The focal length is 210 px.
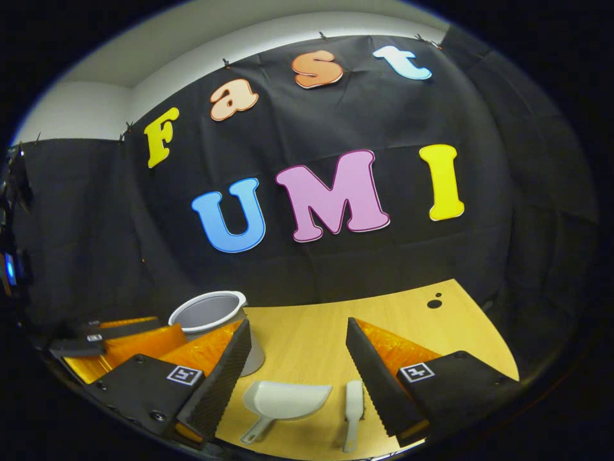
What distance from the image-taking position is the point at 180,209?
1.829 ft

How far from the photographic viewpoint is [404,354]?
74 mm

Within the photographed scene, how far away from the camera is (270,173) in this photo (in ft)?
1.570

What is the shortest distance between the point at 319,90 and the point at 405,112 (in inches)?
8.99

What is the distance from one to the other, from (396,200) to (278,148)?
31.8cm

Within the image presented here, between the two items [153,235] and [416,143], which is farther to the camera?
[153,235]

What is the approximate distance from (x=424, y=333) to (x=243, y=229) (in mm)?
517

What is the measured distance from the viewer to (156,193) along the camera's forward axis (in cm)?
55.7

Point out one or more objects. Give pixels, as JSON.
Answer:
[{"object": "dustpan", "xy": [286, 397]}, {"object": "desktop", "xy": [318, 332]}, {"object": "small broom", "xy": [353, 410]}]

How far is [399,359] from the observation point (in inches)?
2.77

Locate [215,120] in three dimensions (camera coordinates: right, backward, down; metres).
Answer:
(-0.259, -0.470, -0.369)

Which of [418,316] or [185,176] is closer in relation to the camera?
[418,316]

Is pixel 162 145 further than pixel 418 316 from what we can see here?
Yes

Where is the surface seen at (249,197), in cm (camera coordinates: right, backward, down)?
(-14.9, -50.7, -9.8)

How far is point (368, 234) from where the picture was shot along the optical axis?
49.3 centimetres

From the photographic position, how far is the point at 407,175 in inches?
17.23

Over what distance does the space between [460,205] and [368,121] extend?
1.124 feet

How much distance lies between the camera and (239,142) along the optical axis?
1.552ft
